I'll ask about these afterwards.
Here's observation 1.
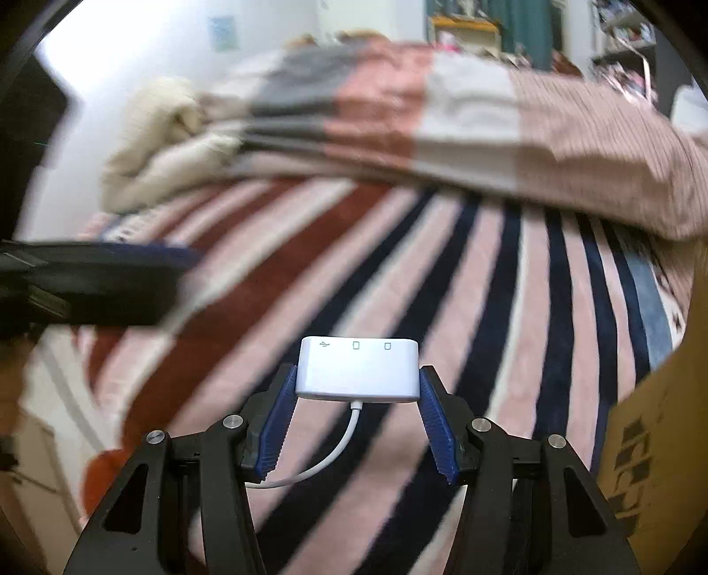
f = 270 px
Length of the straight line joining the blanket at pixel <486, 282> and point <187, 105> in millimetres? 692mm
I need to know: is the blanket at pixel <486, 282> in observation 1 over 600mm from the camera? no
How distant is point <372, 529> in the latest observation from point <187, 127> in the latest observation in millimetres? 761mm
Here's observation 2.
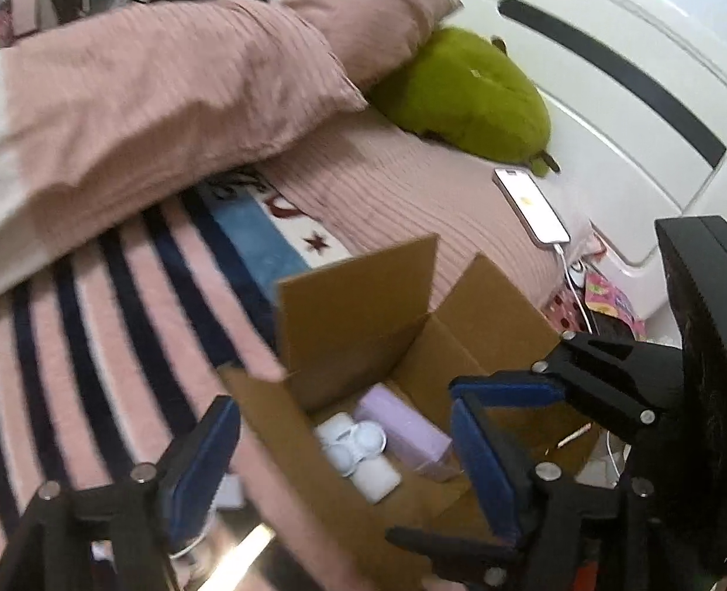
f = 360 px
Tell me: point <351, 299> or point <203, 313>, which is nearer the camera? point <351, 299>
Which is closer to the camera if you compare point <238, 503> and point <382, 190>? point <238, 503>
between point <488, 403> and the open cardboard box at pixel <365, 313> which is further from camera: the open cardboard box at pixel <365, 313>
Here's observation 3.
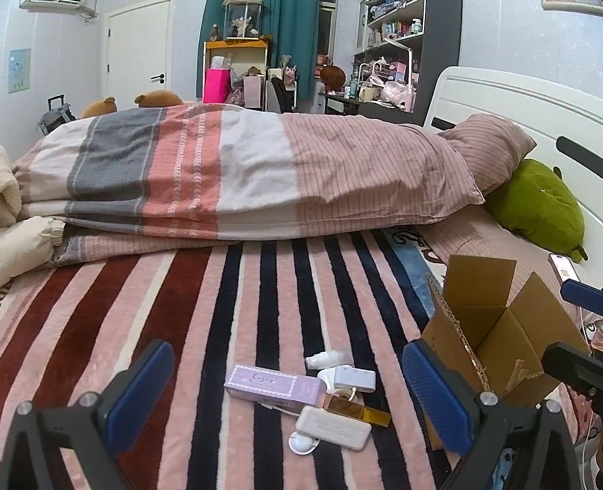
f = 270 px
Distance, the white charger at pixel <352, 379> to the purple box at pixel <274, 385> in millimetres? 97mm
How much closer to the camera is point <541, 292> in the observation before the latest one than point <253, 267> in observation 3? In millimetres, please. 85mm
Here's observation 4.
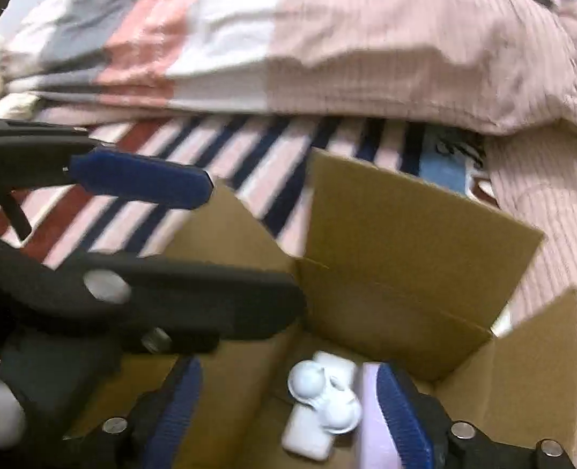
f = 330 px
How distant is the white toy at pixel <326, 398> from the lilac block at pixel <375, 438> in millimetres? 45mm
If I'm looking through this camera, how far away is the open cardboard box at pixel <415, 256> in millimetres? 169mm
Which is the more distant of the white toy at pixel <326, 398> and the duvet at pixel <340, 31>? the duvet
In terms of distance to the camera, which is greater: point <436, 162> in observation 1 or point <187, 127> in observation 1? point <187, 127> in observation 1
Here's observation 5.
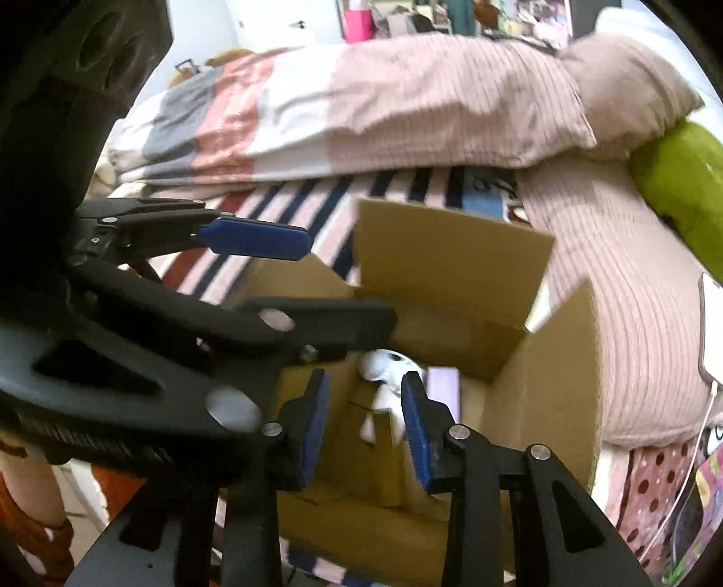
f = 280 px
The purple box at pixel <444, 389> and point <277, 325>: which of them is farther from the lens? the purple box at pixel <444, 389>
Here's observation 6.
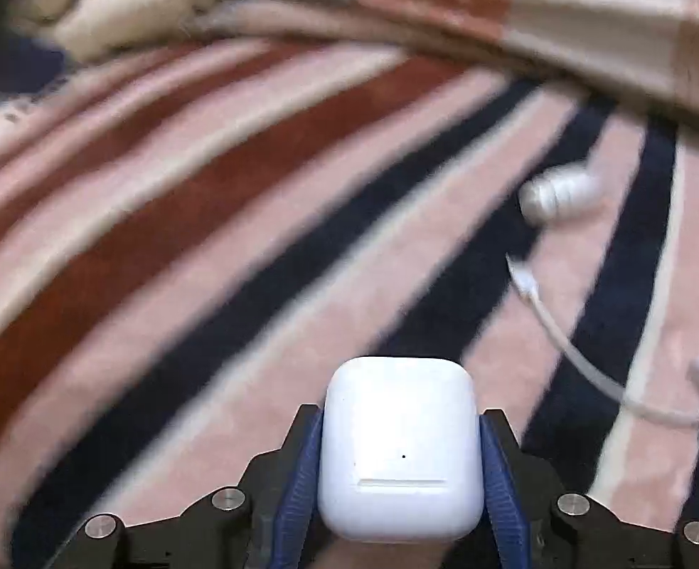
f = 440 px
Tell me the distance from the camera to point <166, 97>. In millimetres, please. 357mm
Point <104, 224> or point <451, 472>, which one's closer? point <451, 472>
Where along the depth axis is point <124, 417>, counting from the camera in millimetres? 153mm
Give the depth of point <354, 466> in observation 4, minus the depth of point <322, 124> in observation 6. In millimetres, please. -103mm
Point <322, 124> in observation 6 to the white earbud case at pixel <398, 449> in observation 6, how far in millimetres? 252mm
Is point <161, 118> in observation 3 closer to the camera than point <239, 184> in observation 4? no
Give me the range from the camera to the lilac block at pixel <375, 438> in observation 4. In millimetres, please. 185mm
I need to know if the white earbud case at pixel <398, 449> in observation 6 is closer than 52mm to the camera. no
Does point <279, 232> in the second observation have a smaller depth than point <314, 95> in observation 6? no
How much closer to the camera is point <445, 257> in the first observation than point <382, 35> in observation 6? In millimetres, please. 133mm
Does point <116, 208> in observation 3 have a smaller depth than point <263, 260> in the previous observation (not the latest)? no
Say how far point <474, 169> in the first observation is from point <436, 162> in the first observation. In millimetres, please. 58mm
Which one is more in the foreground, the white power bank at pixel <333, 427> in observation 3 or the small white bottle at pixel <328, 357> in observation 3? the white power bank
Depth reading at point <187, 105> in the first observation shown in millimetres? 417mm
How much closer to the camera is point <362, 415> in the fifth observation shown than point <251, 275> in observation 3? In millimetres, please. 240mm
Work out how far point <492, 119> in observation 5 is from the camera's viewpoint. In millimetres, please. 298mm
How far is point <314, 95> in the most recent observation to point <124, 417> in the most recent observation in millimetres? 278mm
